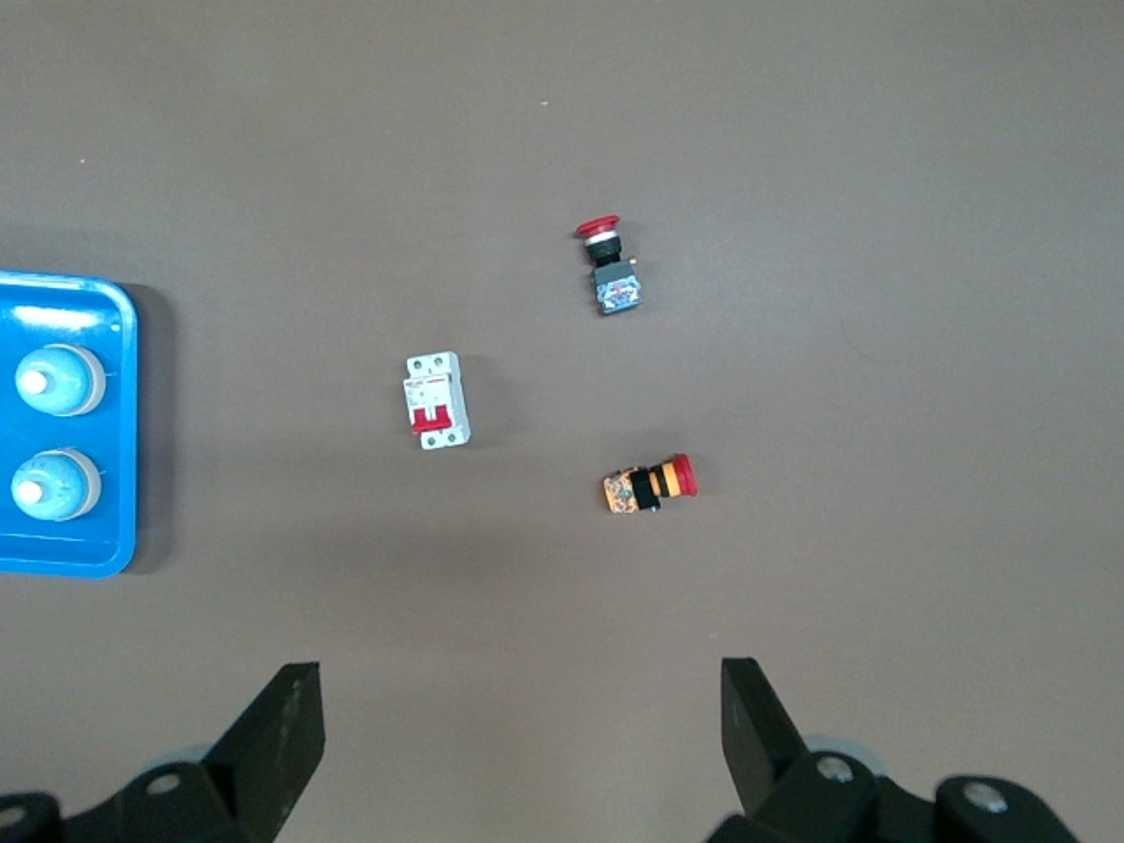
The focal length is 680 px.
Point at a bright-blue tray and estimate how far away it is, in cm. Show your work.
Location: (44, 308)
Edges: (69, 276), (69, 576)
Size in pixels = 576 - 276 = 300 px
Real size ≈ 26.3 cm
Distance = focal length * real size / size in pixels = 680 * 26.3 / 300 = 59.6 cm
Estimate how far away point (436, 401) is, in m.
0.540
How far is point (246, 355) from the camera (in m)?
0.605
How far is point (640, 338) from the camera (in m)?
0.597
